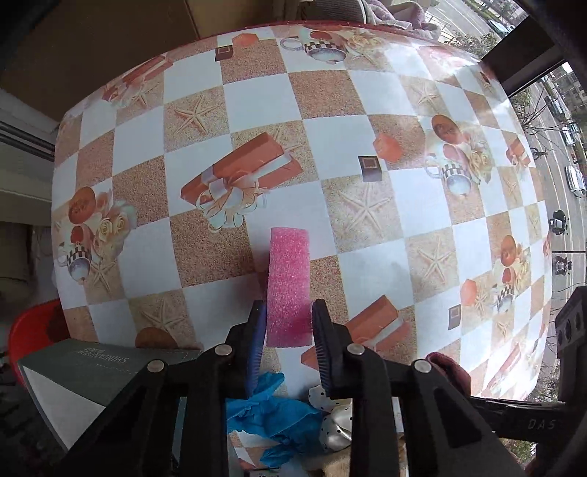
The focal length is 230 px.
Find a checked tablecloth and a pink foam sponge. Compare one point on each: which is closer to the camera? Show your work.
Checked tablecloth: at (294, 103), depth ≈ 17.8 cm
Pink foam sponge: at (287, 283), depth ≈ 13.1 cm
Comparison: 13.1 < 17.8
Closer to the camera: pink foam sponge
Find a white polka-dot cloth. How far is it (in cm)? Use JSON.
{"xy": [332, 425], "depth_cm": 13.4}
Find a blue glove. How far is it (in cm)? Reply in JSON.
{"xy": [271, 414], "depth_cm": 15.4}
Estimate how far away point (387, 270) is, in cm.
18.2
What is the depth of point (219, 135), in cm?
17.6
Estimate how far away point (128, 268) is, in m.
0.172
